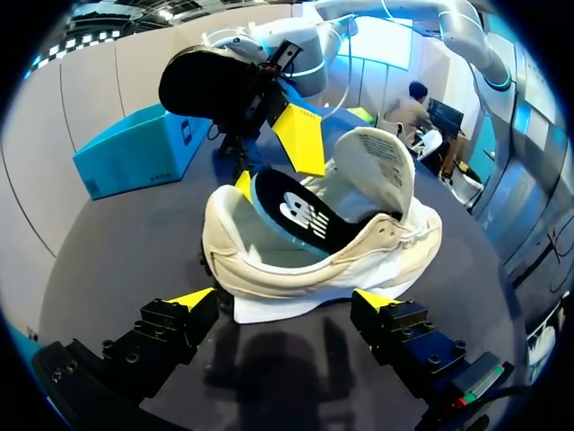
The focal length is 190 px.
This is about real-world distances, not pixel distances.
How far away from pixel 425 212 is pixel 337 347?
0.585 ft

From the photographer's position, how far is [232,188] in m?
0.127

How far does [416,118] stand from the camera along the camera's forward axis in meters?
1.384

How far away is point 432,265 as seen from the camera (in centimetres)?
20.9

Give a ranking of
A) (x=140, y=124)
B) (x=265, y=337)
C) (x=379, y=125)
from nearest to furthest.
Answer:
(x=265, y=337)
(x=140, y=124)
(x=379, y=125)

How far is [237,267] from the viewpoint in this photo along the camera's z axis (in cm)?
11.5

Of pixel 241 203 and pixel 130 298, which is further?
pixel 130 298

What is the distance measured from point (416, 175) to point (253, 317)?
475 mm

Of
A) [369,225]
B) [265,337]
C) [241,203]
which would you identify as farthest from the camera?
[265,337]

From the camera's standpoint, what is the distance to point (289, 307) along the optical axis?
159mm

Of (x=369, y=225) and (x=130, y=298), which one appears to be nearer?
(x=369, y=225)

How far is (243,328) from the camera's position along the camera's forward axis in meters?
0.161

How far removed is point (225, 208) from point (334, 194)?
0.103 m

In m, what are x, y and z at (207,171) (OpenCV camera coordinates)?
(-0.160, -0.100, 0.362)

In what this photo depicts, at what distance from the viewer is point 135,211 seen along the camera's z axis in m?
0.275

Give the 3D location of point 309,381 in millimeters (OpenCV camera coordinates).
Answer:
(22, 145, 124)

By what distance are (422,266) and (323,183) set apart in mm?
142

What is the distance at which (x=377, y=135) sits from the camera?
0.338 feet

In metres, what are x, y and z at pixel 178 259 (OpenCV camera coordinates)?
(-0.137, 0.050, 0.214)

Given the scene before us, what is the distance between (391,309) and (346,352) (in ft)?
0.394

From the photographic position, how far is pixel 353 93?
169.7cm

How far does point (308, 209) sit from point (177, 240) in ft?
0.678

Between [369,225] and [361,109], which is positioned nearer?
[369,225]
